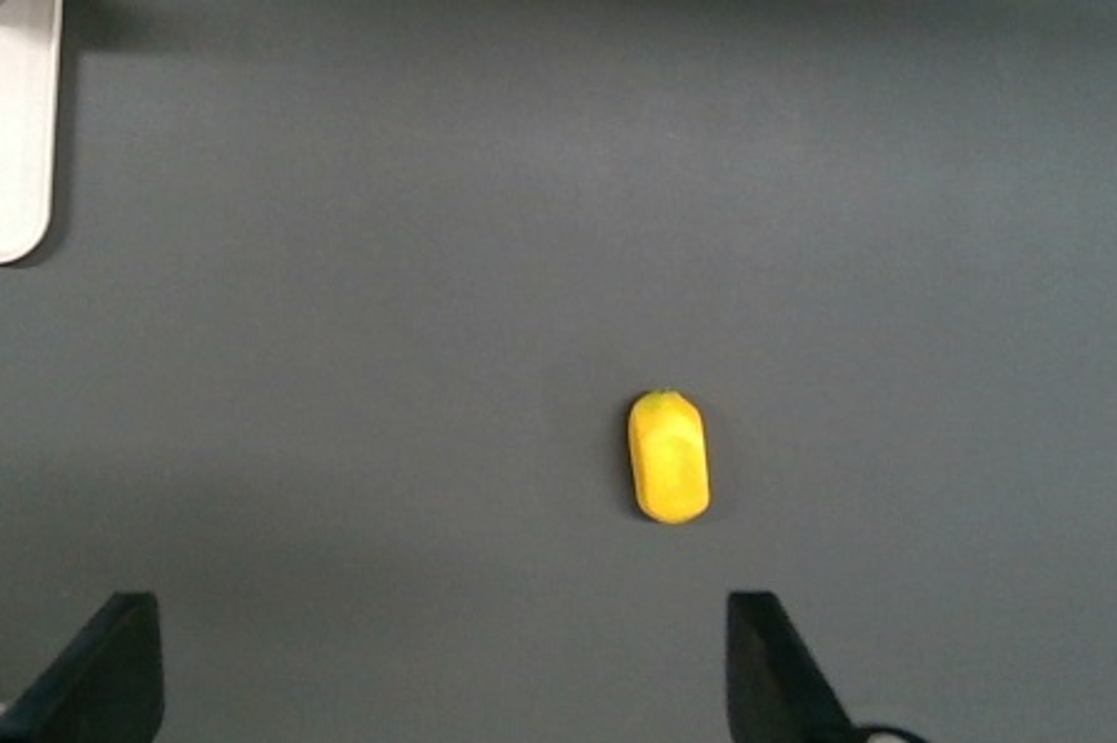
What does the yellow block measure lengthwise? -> ~80 mm.
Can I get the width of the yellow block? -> ~43 mm.
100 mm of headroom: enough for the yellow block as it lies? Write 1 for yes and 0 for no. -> 1
